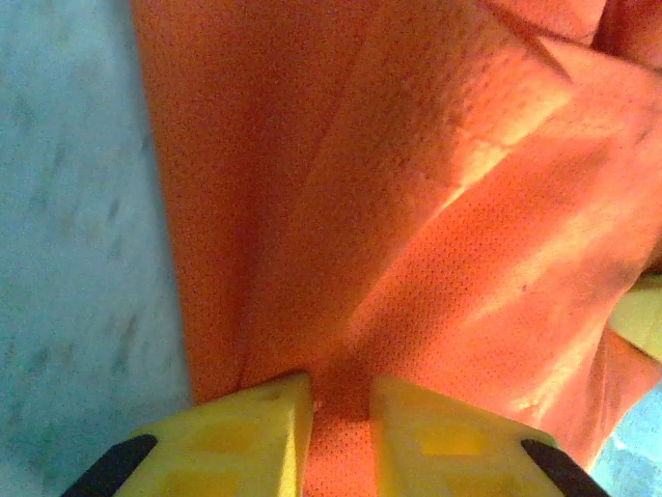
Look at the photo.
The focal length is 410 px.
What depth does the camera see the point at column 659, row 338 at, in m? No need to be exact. 0.18 metres.
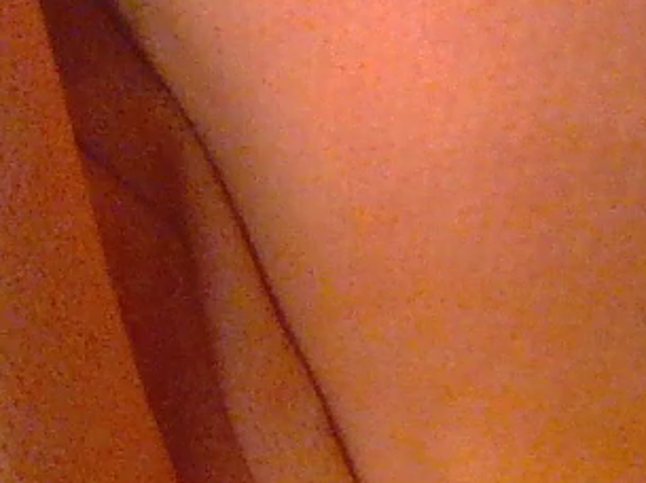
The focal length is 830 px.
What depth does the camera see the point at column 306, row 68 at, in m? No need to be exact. 0.08 metres.
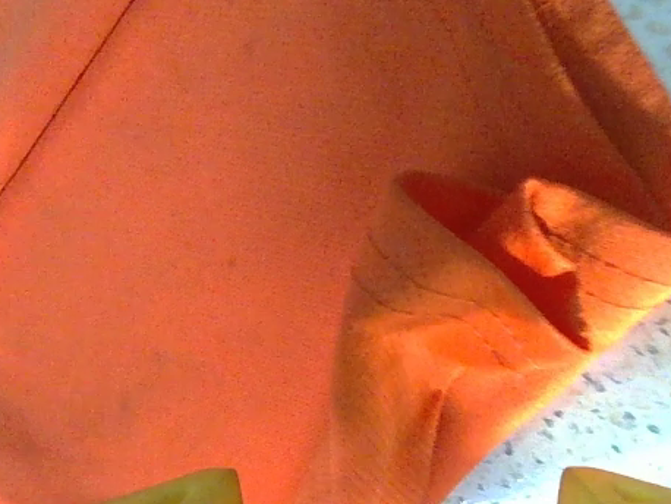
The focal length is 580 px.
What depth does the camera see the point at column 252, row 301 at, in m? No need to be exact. 0.16 metres.
